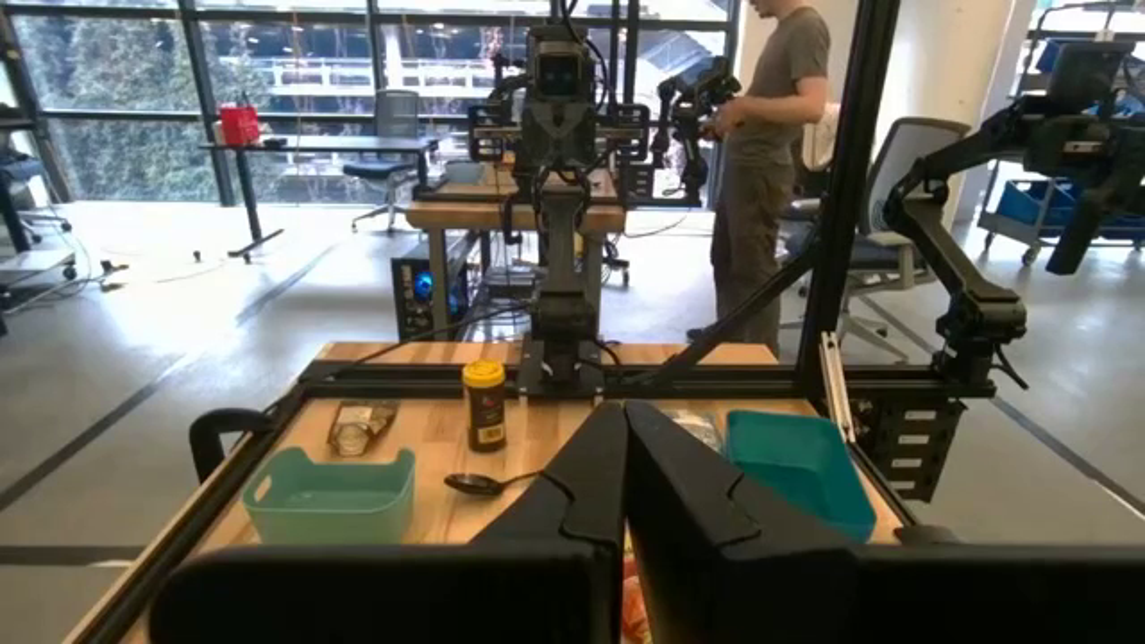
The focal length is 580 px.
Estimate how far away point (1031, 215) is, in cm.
430.7
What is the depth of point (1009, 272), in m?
4.084
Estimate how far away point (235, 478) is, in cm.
64.2
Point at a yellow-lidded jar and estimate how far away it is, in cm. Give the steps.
Pixel: (483, 374)
Edges: (483, 360), (483, 451)
Size in pixels = 451 - 360 = 91 px
True size ≈ 11.4 cm
Distance from the camera = focal length × true size / size in pixels = 580 × 11.4 / 91 = 72.7 cm
